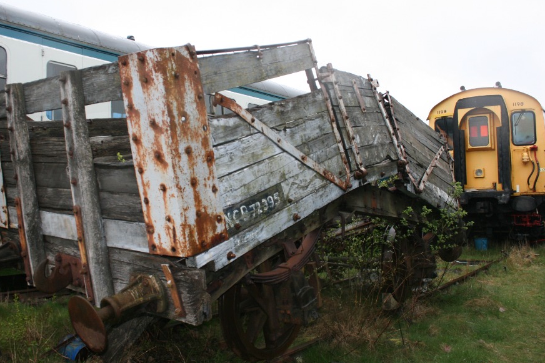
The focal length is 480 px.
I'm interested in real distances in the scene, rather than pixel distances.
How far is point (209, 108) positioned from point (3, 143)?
4718 millimetres

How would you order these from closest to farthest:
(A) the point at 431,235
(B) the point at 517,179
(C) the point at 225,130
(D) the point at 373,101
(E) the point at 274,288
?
(C) the point at 225,130, (E) the point at 274,288, (D) the point at 373,101, (A) the point at 431,235, (B) the point at 517,179

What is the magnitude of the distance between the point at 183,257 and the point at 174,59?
1.02 metres

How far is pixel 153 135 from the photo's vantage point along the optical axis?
2.39 m

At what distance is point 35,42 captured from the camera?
244 inches

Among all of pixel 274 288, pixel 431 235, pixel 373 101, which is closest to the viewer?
pixel 274 288

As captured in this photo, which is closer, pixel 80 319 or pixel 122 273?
pixel 80 319

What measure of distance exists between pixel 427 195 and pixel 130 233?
3.50 metres

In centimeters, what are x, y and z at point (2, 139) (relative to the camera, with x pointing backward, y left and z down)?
(-351, 202, -32)

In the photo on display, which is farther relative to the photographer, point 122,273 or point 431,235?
point 431,235

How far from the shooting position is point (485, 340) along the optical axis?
16.1 feet

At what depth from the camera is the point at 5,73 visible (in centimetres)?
587

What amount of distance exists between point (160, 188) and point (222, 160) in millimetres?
448

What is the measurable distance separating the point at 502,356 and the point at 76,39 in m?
6.42

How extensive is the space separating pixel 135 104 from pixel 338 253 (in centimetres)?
413

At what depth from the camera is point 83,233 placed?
2.79 meters

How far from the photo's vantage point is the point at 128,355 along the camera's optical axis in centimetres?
353

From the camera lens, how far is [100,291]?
2809mm

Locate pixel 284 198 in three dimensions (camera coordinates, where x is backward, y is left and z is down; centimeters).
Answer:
(-314, -7, 11)

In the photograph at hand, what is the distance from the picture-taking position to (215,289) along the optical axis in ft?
9.47

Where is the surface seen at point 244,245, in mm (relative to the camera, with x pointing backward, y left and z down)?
(-2838, 165, 377)

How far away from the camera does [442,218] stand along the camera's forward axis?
5.61m
